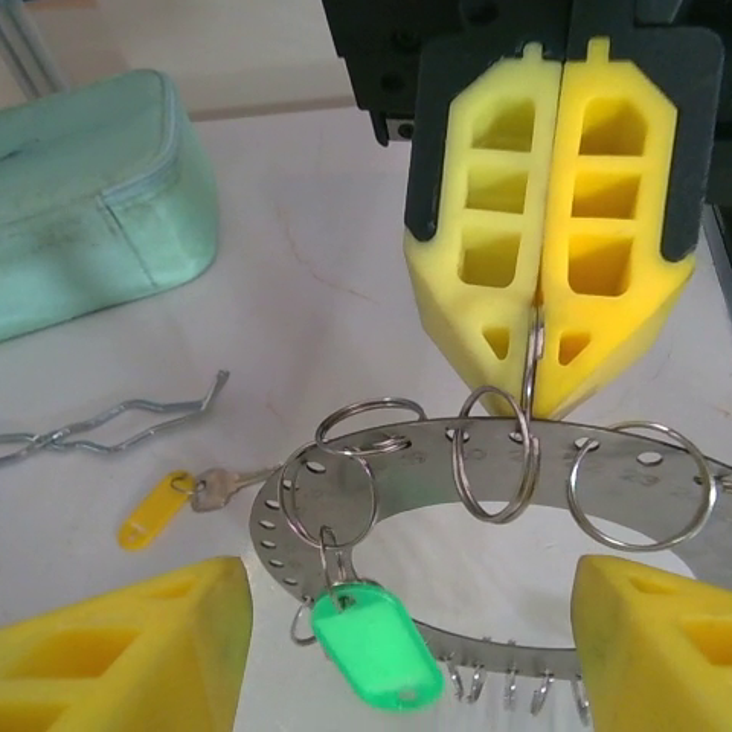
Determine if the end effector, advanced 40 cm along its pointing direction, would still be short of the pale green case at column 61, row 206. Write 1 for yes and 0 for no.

0

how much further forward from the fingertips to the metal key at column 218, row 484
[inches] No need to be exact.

8 in

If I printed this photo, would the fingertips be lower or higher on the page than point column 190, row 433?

Lower

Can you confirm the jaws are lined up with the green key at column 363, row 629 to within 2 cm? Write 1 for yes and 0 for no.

0

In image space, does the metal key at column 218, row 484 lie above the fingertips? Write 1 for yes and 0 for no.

1

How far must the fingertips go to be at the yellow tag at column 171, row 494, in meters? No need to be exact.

0.26 m

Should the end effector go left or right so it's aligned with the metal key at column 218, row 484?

Left

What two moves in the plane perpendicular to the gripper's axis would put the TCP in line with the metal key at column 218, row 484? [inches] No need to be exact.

Left: 4 in, down: 5 in

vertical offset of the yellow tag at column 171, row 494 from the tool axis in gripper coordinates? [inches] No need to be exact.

Down: 5 in

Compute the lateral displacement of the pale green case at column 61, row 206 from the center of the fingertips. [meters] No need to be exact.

Left: 0.23 m

